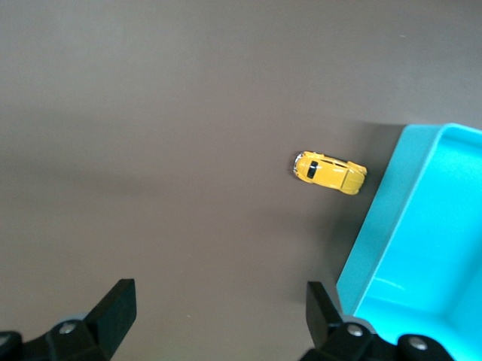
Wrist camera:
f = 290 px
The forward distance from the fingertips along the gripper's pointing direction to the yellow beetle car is 264 mm.
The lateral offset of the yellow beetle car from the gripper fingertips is 125 mm right.
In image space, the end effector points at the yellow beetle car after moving up.
